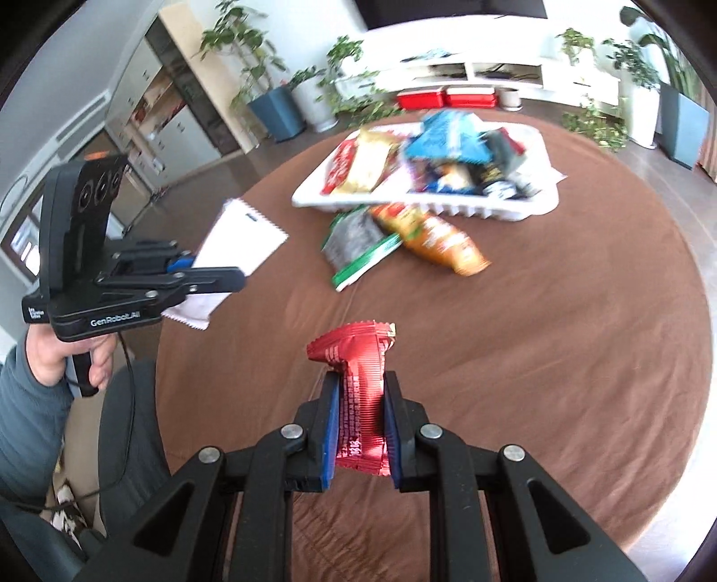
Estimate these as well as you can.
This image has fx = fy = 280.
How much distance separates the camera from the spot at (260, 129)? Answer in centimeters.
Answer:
Approximately 221.8 centimeters.
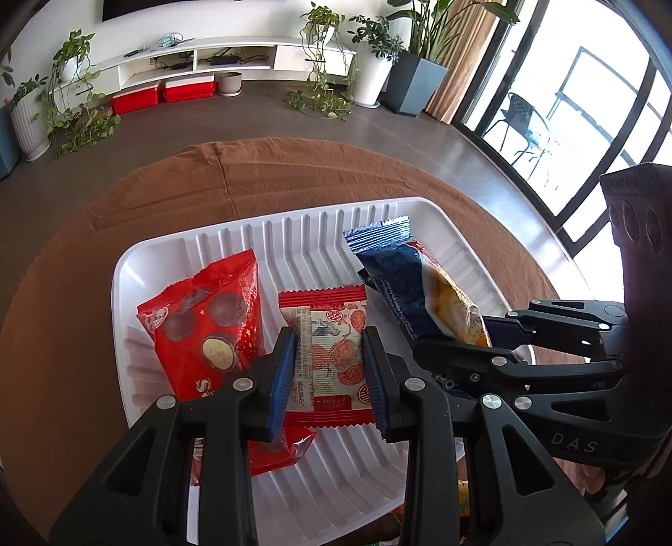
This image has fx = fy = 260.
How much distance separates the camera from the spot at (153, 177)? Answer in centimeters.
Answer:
Approximately 18.3 centimeters.
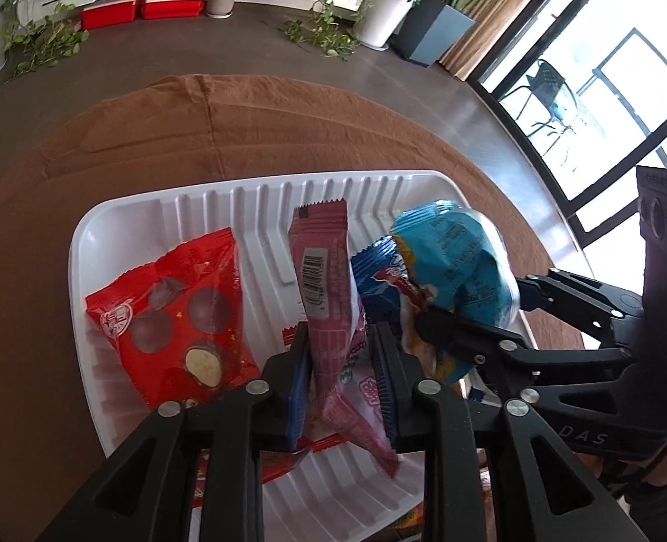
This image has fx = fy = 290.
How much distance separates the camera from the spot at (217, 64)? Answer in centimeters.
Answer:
Approximately 91.4 centimeters.
